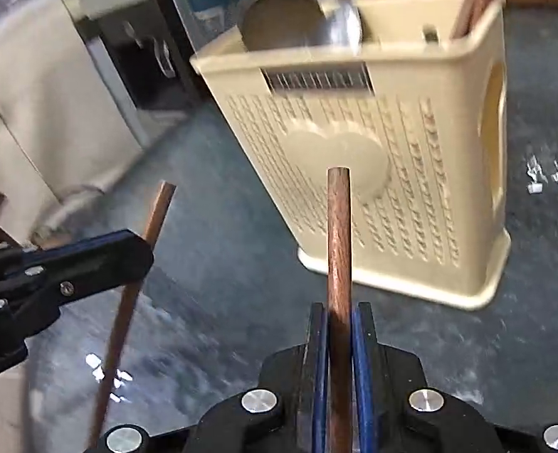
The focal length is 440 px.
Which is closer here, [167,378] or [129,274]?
[129,274]

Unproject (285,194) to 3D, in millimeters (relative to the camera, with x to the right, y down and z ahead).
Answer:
(4, -18, 250)

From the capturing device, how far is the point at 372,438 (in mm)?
73

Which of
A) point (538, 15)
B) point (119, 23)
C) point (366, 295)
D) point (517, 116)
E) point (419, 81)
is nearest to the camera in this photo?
point (419, 81)

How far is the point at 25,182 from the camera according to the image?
992 mm

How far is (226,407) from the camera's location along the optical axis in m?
0.079

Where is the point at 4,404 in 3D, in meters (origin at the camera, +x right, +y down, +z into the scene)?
(-0.249, 0.159, 0.312)

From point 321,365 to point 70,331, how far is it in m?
0.328

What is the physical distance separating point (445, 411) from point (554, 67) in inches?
17.06

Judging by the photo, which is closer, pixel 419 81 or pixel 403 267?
pixel 419 81

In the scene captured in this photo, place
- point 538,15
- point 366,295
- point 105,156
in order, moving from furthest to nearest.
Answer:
point 105,156
point 538,15
point 366,295

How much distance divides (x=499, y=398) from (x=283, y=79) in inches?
7.22

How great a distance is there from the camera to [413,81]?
14.3 cm

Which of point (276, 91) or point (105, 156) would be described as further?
point (105, 156)

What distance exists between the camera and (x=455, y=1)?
0.565ft

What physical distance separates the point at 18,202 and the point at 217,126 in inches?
29.65

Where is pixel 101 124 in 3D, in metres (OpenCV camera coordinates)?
(-0.500, -0.273, 1.129)

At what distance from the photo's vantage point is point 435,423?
0.071m

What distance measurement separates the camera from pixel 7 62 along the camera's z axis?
0.884 metres

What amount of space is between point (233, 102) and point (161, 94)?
97.8 centimetres

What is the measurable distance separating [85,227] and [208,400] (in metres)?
0.300

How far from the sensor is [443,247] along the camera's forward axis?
206 mm

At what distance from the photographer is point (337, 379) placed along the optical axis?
11.2 centimetres
